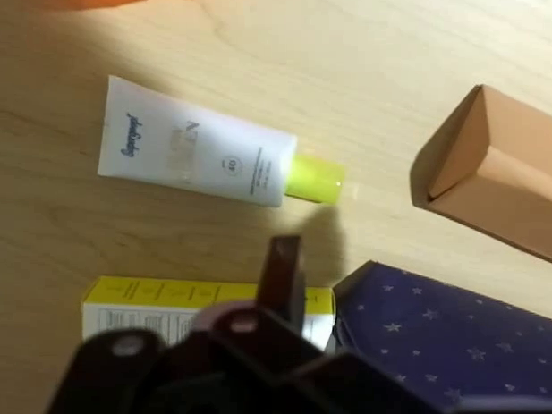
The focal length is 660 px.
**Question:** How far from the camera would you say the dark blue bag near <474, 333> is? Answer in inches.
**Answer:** 12.8 inches

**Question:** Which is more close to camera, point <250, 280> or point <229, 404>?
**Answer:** point <229, 404>

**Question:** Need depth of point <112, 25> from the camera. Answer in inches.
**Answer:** 13.4 inches

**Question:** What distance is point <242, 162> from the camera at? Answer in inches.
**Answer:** 13.1 inches

